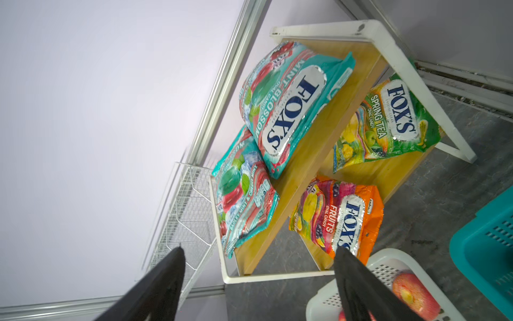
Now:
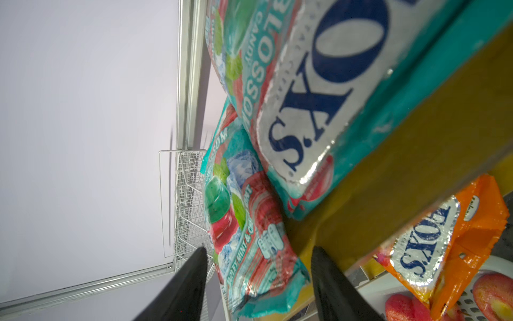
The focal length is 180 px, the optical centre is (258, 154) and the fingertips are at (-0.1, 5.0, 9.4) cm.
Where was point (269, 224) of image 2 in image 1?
[263, 181]
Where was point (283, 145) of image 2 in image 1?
[272, 139]
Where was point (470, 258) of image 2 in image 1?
[370, 235]
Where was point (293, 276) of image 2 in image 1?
[273, 203]
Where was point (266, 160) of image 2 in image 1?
[264, 148]
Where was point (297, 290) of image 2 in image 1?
[274, 209]
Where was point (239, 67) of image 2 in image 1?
[258, 110]
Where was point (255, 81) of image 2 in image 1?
[264, 116]
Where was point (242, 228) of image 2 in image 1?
[245, 194]
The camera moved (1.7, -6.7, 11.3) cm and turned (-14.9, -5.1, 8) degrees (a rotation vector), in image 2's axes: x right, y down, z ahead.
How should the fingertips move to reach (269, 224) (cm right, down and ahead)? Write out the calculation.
In image 1: (263, 181)
Lens distortion: small
With the camera's turn undone = (263, 181) rotated by (14.9, 5.1, -8) degrees = (280, 132)
Disparity in y = 132 - 224 = -92 px
Pixels from centre = 132 - 154 = -22 px
Depth = (focal length * move down - pixels from centre * move ahead) / disparity = (180 * (-6.7) - (-22) * 11.3) / (-92) = (-1206 - (-248.6)) / (-92) = -957.4 / (-92) = 10.4 cm
Right of the camera: about 0.7 cm
Down from the camera: about 3.8 cm
Offset = (right, down, depth) - fingertips = (0.7, 3.8, 10.4) - (-0.1, 5.0, 9.4) = (0.8, -1.2, 1.0) cm
If I closed now, would that point be between the fingertips? maybe
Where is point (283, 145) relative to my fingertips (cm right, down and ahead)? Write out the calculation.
In image 1: (272, 139)
Lens distortion: small
With the camera's turn undone = (272, 139) rotated by (14.9, 5.1, -8) degrees = (284, 86)
Disparity in y = 86 - 145 = -59 px
Pixels from centre = 86 - 154 = -68 px
Depth = (focal length * move down - pixels from centre * move ahead) / disparity = (180 * (-6.7) - (-68) * 11.3) / (-59) = (-1206 - (-768.4)) / (-59) = -437.6 / (-59) = 7.4 cm
Right of the camera = (x - centre x) * depth / focal length = (283 - 258) * 7.4 / 180 = 1.0 cm
Down from the camera = (y - centre y) * depth / focal length = (145 - 154) * 7.4 / 180 = -0.4 cm
Offset = (right, down, depth) - fingertips = (1.0, -0.4, 7.4) - (-0.1, 5.0, 9.4) = (1.1, -5.4, -2.0) cm
If I closed now, would that point be between the fingertips? no
